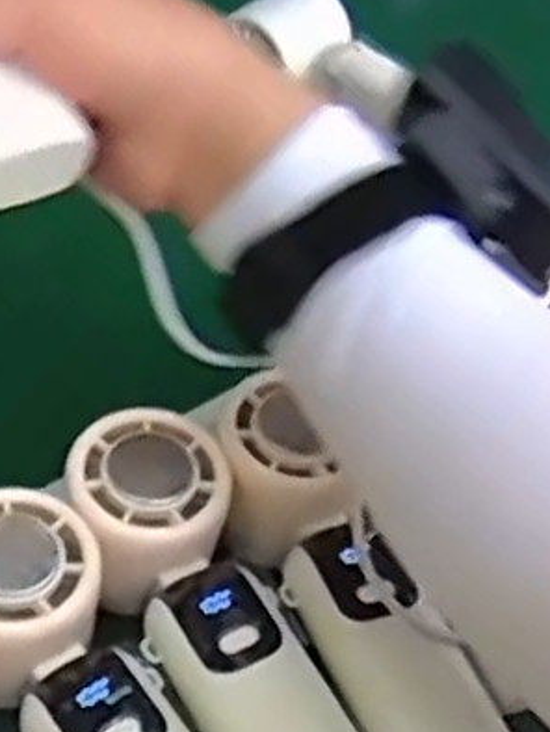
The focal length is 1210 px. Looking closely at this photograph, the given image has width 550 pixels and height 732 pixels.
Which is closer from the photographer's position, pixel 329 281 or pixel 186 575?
pixel 329 281

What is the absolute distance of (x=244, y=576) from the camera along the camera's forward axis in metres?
0.40

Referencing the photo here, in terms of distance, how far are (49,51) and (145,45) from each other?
0.03 metres

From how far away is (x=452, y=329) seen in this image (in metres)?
0.34

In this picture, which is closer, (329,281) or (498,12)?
(329,281)

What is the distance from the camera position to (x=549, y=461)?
0.34m

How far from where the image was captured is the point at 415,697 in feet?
1.26

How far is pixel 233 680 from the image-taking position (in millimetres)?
373

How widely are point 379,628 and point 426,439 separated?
0.253ft

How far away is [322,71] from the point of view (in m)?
0.65

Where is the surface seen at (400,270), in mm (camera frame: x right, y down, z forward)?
(35, -26, 348)

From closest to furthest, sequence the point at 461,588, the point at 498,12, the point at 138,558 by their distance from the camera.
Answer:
1. the point at 461,588
2. the point at 138,558
3. the point at 498,12

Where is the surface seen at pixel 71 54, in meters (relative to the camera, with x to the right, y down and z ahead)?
(-0.058, -0.088, 0.348)

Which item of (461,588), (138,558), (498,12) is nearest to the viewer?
(461,588)

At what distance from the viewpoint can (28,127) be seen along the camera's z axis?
0.34 m

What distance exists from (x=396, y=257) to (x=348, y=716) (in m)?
0.15

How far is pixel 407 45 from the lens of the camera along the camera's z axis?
117.6 centimetres

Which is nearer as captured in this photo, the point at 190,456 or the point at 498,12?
the point at 190,456

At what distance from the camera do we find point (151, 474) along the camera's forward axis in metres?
0.41

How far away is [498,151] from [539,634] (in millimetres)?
136

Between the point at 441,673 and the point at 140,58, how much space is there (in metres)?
0.21

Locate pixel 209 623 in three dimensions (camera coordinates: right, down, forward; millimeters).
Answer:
(-21, 83, 383)

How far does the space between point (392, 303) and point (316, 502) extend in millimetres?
93
